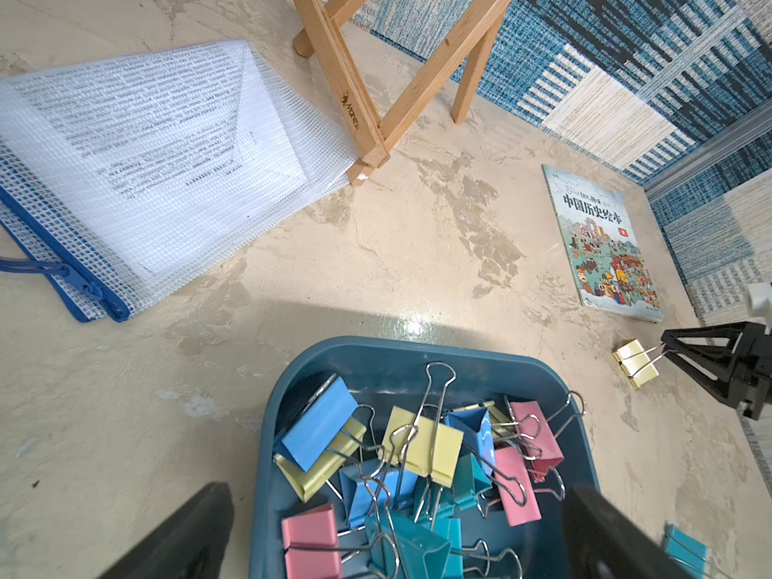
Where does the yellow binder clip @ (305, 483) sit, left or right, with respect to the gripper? left
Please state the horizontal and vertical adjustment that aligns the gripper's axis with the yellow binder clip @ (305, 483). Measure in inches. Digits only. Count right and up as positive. (-2.1, -3.4)
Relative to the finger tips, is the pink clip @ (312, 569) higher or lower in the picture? lower
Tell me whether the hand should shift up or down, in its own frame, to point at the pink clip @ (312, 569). down
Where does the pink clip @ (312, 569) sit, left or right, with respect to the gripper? left
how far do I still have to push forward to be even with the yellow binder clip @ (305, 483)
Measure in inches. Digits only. 2.7
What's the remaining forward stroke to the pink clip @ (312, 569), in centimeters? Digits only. 4.7
